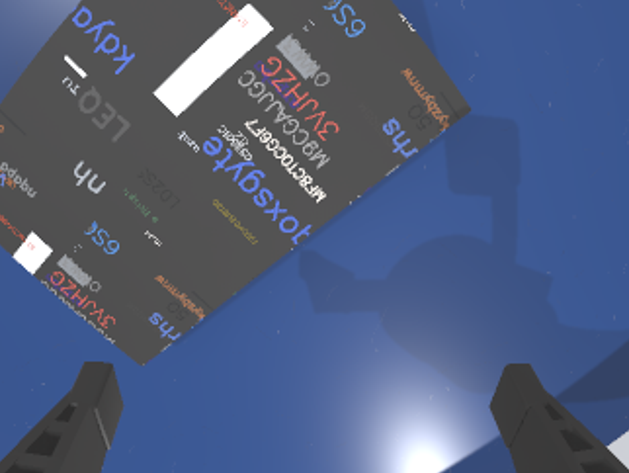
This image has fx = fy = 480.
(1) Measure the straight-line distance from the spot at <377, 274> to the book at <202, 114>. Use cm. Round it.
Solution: I get 14cm.
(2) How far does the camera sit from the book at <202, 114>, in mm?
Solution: Depth: 199mm.
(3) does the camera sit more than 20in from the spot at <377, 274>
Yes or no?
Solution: No
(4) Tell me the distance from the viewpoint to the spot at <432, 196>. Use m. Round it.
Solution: Close to 0.26m.
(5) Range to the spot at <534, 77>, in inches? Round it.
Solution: Approximately 9in.
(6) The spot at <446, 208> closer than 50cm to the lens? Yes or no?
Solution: Yes
